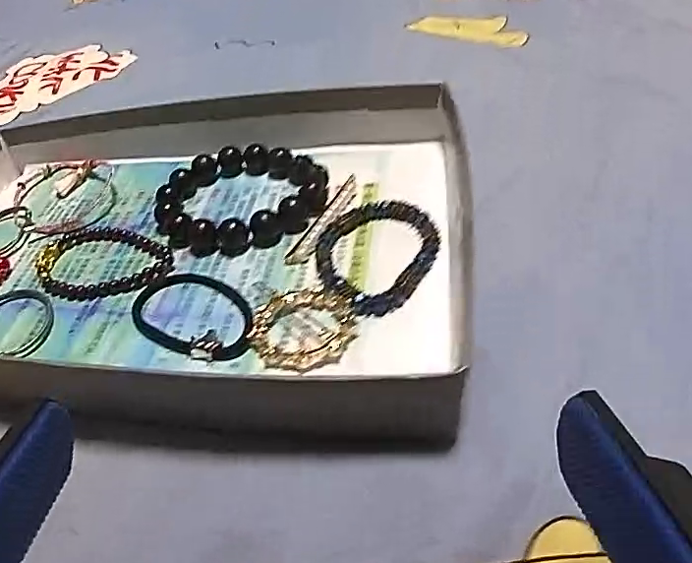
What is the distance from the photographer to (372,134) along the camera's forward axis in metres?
0.320

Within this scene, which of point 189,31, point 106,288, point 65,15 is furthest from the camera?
point 65,15

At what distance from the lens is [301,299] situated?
24.3cm

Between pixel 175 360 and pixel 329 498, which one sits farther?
pixel 175 360

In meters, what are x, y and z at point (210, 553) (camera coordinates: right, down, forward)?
(-0.041, 0.086, 0.173)

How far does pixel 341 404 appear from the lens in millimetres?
176

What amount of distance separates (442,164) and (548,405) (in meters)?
0.149

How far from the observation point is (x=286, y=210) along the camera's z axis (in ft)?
0.912

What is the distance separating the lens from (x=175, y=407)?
0.621 feet

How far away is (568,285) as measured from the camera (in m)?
0.235

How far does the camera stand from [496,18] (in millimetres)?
472

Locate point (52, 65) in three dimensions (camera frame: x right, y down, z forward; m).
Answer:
(-0.271, -0.197, 0.487)

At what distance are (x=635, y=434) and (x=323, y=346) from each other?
0.378 feet

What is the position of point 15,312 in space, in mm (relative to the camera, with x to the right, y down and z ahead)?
(-156, 17, 256)

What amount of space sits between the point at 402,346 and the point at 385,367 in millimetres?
11

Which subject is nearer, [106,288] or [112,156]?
[106,288]

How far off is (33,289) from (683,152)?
1.158 ft

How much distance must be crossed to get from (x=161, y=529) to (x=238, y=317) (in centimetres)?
9.2

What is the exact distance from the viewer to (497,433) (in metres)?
0.186

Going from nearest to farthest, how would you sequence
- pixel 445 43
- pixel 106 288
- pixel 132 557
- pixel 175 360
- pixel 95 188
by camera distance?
pixel 132 557 → pixel 175 360 → pixel 106 288 → pixel 95 188 → pixel 445 43

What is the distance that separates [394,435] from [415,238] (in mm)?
102

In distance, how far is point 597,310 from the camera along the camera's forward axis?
224 mm
